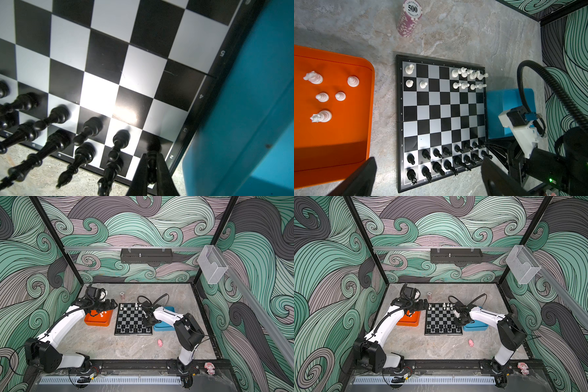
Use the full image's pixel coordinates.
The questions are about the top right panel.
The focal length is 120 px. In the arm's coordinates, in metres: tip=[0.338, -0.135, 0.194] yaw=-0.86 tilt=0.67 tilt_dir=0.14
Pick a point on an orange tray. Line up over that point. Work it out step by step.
Orange tray: at (294, 133)
Spot straight below the gripper: (394, 127)
Error right in the picture ≈ -0.166 m
Error up in the picture ≈ 0.003 m
Picture right, in the arm's axes = (cos(yaw), sin(yaw)) = (cos(-0.86), sin(-0.86)) = (0.652, -0.758)
Picture up, in the arm's axes = (-sin(yaw), cos(yaw)) = (0.758, 0.652)
Move = error right × picture right + error up × picture up = -0.166 × (0.652, -0.758) + 0.003 × (0.758, 0.652) = (-0.106, 0.128) m
Target = tip + move = (0.338, -0.135) + (-0.106, 0.128) = (0.232, -0.007) m
Distance to move = √((-0.106)² + 0.128²) = 0.166 m
Lined up before the move (within 0.02 m)? 0.166 ≥ 0.02, so no
